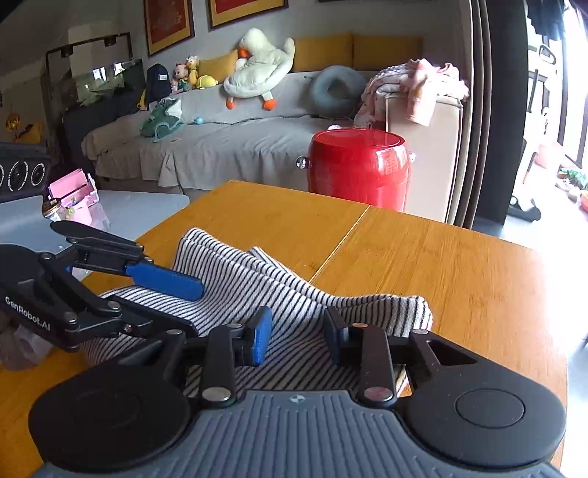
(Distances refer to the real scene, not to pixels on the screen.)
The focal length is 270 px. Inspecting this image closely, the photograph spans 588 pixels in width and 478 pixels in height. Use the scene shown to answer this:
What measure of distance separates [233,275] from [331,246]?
146mm

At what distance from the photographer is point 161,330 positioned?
0.129 meters

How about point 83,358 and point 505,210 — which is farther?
point 505,210

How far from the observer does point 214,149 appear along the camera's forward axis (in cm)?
116.8

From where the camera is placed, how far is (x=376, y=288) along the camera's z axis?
24.8cm

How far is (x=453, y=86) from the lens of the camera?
0.677 metres

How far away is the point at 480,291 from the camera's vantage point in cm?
22.7

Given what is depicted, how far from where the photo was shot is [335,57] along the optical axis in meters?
1.316

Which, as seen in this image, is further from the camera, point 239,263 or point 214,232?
point 214,232

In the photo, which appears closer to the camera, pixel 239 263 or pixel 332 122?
pixel 239 263

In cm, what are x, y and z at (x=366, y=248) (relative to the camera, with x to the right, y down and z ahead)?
(7.7, -0.1, 30.0)

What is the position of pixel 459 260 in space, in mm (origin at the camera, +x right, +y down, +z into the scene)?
(180, 13, 267)

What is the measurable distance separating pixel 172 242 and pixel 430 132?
741 millimetres

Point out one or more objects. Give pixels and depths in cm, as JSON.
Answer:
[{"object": "sofa", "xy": [220, 139], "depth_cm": 119.4}, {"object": "red barrel-shaped stool", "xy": [358, 165], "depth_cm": 55.7}, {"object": "low grey table", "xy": [139, 209], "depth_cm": 74.6}, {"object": "striped garment", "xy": [257, 279], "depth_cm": 18.4}]

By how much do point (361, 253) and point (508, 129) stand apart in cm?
122.8

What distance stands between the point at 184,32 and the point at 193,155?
61.05 inches

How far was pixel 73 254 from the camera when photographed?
14.3cm

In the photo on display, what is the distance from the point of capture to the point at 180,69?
1848 mm
